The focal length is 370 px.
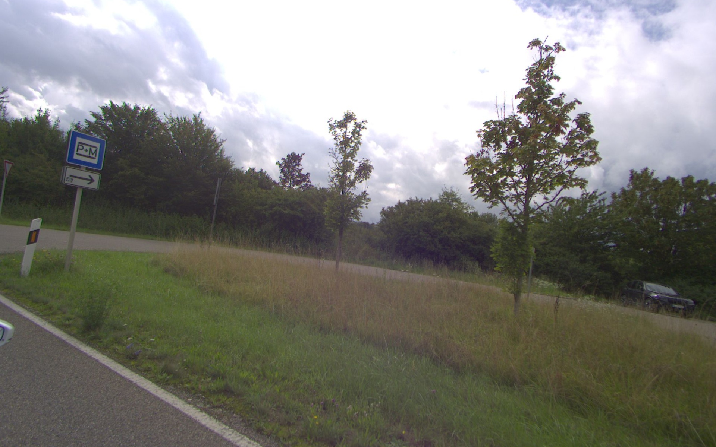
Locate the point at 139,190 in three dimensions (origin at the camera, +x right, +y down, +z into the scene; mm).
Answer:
(-14347, -2673, 24014)

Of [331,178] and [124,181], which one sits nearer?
[331,178]

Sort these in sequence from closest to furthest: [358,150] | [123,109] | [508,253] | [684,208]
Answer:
1. [508,253]
2. [358,150]
3. [123,109]
4. [684,208]

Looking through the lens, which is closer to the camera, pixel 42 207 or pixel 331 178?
pixel 331 178

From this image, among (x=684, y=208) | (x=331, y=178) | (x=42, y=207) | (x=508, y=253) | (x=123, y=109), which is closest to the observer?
(x=508, y=253)

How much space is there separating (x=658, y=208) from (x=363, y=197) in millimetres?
25965

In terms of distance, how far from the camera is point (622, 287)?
986 inches

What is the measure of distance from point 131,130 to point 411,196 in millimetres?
20691

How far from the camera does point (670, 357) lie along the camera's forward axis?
20.6ft

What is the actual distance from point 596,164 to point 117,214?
25.3 meters

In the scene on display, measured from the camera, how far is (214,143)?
25142mm

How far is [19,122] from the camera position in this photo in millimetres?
23388

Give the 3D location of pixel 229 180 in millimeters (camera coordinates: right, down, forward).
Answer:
(-9660, -3810, 27279)

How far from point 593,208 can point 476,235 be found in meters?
9.12

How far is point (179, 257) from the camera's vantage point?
31.7 feet

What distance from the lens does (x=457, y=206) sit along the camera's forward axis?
28.2 m

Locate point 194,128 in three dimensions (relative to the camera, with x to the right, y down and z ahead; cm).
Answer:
(-1089, -667, 2431)

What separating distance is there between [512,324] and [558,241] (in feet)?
80.9

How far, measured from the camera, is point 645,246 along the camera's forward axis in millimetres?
26777

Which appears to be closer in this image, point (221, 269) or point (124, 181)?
point (221, 269)

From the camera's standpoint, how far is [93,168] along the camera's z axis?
7.20 meters

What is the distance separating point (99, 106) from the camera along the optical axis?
24215 mm

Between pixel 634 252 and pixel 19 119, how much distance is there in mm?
43287
